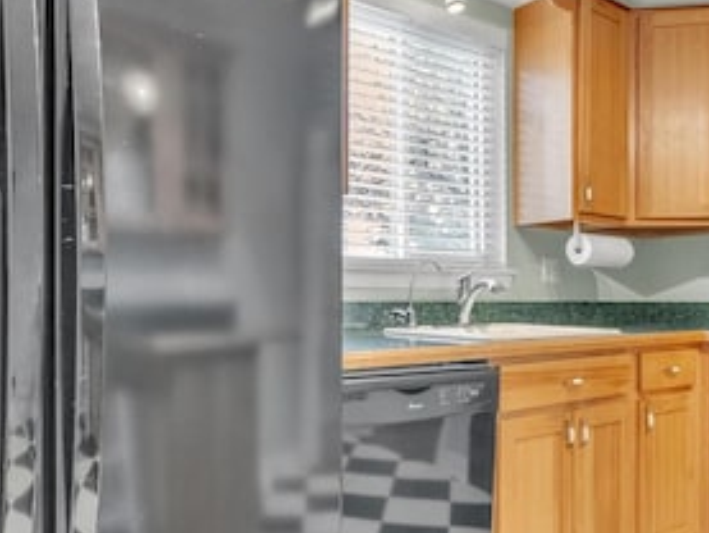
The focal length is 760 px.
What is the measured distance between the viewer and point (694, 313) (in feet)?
11.1

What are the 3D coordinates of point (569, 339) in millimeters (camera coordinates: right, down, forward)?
(669, 228, 2285)

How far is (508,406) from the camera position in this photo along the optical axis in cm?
208

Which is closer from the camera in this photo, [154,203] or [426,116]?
[154,203]

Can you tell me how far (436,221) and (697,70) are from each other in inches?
50.5

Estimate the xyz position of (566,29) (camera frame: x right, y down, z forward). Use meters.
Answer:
(0.85, -0.93, 3.00)

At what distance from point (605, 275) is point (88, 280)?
291 cm

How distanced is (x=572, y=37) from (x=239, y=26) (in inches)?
81.8

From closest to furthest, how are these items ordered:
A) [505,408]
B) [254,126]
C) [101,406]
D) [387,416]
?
[101,406] < [254,126] < [387,416] < [505,408]

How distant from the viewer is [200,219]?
1200 millimetres

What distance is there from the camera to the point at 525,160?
3153 millimetres

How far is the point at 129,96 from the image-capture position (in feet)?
3.71

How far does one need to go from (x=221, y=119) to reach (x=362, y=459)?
0.85 m

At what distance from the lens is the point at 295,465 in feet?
4.32

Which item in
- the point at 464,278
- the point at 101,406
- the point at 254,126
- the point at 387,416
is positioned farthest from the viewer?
the point at 464,278

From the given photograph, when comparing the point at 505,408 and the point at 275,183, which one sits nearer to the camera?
the point at 275,183

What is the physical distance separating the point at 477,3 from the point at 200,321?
2364mm

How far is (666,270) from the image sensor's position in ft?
11.5

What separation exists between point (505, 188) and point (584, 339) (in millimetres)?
1025

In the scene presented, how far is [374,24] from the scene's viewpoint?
2850 millimetres

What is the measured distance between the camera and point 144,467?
113 centimetres

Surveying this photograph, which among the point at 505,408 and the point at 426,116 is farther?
the point at 426,116

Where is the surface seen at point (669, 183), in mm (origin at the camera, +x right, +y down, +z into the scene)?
(1334, -347, 3123)
